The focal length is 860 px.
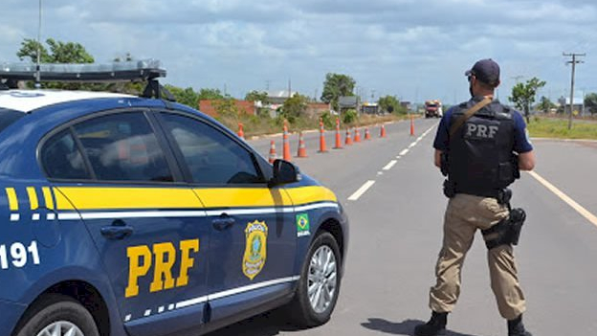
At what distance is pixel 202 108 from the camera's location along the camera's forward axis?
5271 cm

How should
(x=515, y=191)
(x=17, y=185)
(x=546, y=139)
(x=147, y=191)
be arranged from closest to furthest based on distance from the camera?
(x=17, y=185) < (x=147, y=191) < (x=515, y=191) < (x=546, y=139)

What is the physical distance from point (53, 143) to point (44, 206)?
42 cm

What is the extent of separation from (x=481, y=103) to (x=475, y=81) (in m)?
0.17

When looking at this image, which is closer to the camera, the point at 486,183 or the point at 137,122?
the point at 137,122

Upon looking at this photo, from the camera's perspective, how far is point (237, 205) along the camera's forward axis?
5.12m

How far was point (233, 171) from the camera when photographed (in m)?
5.38

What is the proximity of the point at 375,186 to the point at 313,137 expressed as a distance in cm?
2539

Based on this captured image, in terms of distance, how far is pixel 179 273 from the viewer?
4.53 metres

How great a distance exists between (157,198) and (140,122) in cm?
52

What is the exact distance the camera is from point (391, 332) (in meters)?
6.11

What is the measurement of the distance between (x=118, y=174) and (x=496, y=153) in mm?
2552

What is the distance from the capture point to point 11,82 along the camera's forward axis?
5638mm

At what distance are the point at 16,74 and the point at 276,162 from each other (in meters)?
1.74

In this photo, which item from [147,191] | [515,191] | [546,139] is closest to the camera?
[147,191]

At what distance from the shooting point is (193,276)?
466 cm

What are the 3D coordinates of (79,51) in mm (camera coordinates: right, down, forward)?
(-3518, -1879, 13940)

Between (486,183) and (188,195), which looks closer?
(188,195)

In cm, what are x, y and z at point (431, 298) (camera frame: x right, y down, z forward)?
(91, 89, 588)

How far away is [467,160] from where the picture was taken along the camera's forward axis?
5699mm

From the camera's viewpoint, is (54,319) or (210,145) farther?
(210,145)

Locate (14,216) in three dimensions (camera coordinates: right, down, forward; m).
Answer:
(-1.17, 0.20, 3.58)

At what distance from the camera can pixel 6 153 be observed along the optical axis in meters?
3.80
